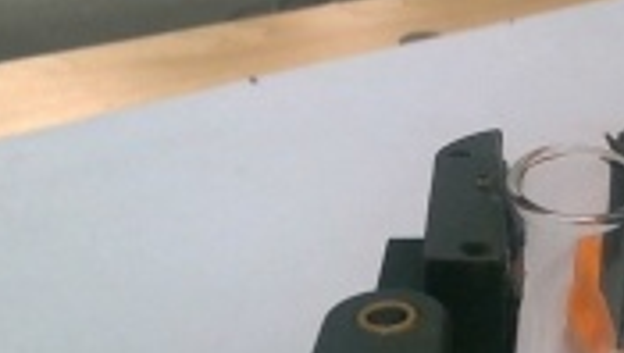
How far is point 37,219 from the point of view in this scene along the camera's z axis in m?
0.335

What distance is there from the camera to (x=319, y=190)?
359mm

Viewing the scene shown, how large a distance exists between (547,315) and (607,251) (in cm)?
1.0

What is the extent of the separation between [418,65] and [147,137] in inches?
6.55

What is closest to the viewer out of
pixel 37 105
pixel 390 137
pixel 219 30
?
pixel 390 137

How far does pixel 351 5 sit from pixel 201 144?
0.764 ft

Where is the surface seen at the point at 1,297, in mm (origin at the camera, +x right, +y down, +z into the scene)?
(-105, 43, 299)

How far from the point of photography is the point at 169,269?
1.031ft

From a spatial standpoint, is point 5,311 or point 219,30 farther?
point 219,30

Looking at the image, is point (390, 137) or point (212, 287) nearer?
point (212, 287)

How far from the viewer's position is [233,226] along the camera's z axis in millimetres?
337

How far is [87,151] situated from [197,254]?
8.7cm

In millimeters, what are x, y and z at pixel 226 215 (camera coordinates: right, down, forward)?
(-34, 17, 342)

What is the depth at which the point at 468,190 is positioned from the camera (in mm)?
93

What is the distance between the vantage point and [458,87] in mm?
446

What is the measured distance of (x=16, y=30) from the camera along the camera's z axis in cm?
180.5

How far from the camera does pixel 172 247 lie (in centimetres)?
32.5

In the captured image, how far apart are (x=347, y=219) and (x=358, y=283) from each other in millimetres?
40

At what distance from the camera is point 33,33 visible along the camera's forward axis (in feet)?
5.889

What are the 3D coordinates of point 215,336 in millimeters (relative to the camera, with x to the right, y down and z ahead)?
(-32, 57, 287)

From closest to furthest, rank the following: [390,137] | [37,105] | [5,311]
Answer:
[5,311]
[390,137]
[37,105]

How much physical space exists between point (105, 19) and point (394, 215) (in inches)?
64.83
